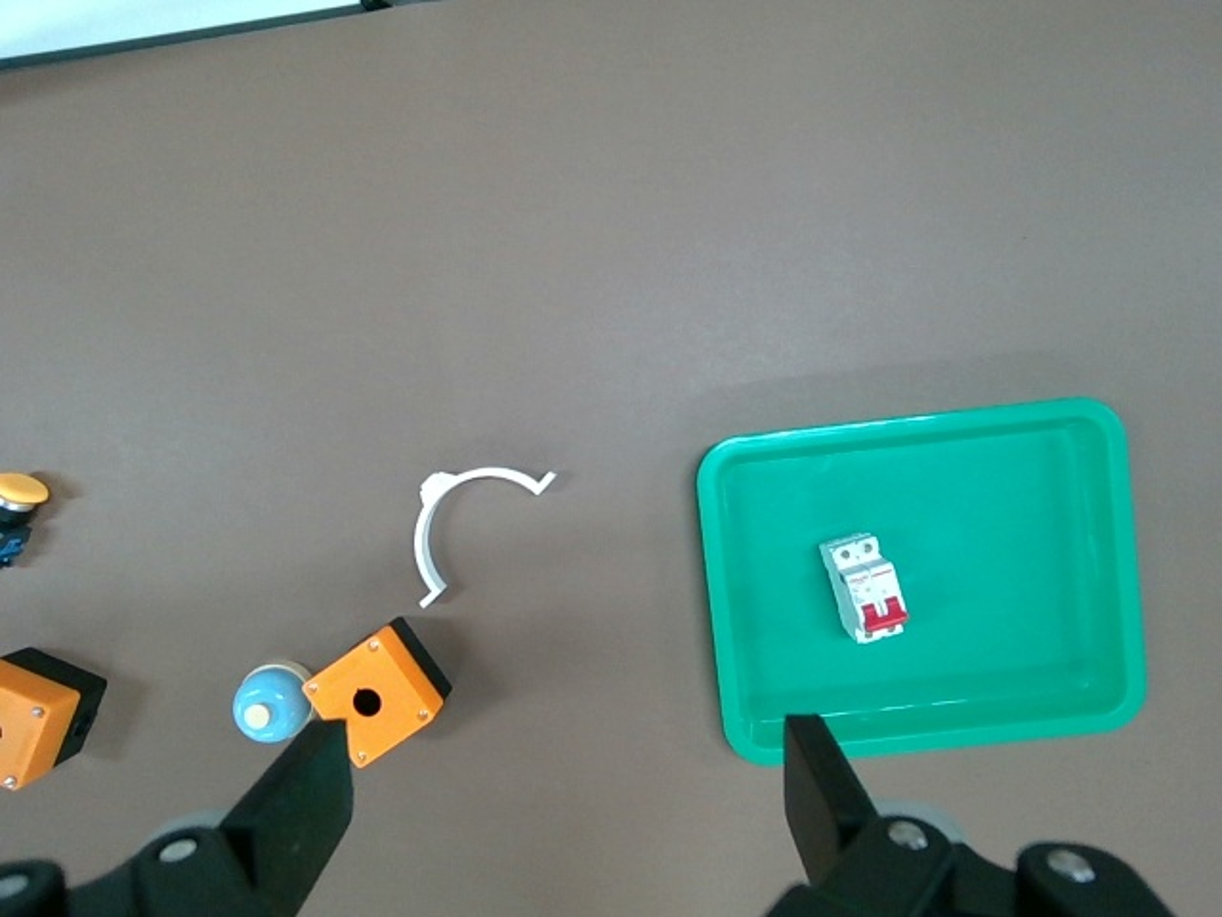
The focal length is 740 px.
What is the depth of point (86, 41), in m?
0.597
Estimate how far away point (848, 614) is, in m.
0.563
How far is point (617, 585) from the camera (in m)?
0.609
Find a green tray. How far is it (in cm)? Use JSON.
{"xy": [999, 507], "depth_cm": 59.6}
